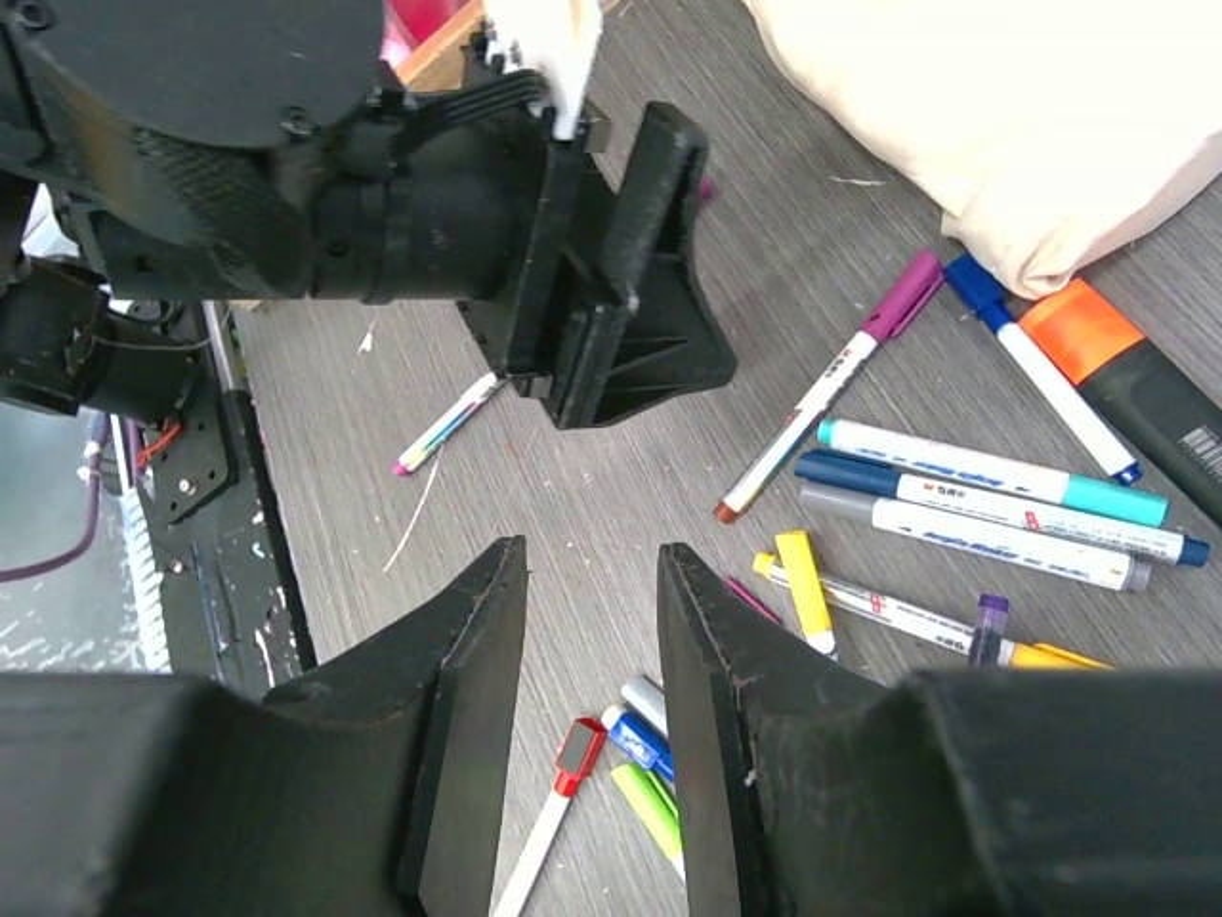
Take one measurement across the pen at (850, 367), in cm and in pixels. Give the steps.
Real size ≈ 13.9 cm
Opposite edges: (726, 523), (936, 260)
Size in the image = √((936 − 726)² + (523 − 260)²) = 337 px
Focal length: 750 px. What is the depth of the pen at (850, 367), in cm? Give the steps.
Depth = focal length × real size ÷ size in the image = 750 × 13.9 ÷ 337 = 30.9 cm
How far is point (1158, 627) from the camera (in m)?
0.255
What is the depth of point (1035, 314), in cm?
28.0
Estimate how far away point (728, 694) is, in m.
0.073
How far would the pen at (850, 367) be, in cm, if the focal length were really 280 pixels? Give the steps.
Depth = focal length × real size ÷ size in the image = 280 × 13.9 ÷ 337 = 11.5 cm
